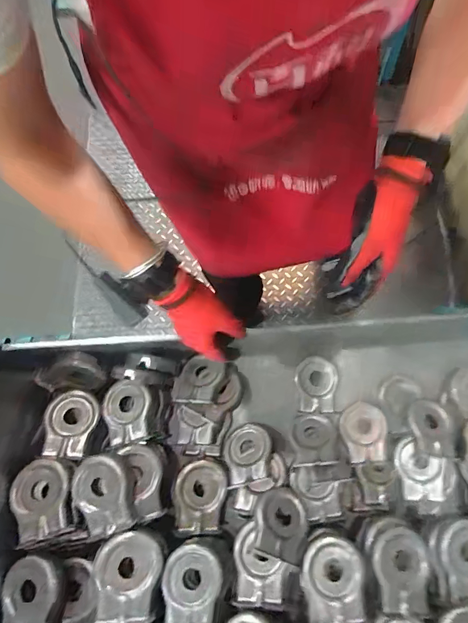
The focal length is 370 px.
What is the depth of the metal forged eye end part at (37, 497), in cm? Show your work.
Endpoints: (40, 458), (40, 542)
Actual size ≈ 14.0 cm
Apparent size = 542 - 458 = 84 px
Depth = focal length × actual size / apparent size = 370 × 14.0 / 84 = 61.7 cm
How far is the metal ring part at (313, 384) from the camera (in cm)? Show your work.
Endpoints: (317, 356), (317, 413)
Actual size ≈ 12.2 cm
Apparent size = 413 - 356 = 57 px
Depth = focal length × actual size / apparent size = 370 × 12.2 / 57 = 79.2 cm
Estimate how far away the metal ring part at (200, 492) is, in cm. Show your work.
Endpoints: (200, 459), (200, 535)
Actual size ≈ 14.3 cm
Apparent size = 535 - 459 = 76 px
Depth = focal length × actual size / apparent size = 370 × 14.3 / 76 = 69.6 cm
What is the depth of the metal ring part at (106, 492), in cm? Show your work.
Endpoints: (102, 453), (102, 539)
Actual size ≈ 14.3 cm
Apparent size = 539 - 453 = 86 px
Depth = focal length × actual size / apparent size = 370 × 14.3 / 86 = 61.5 cm
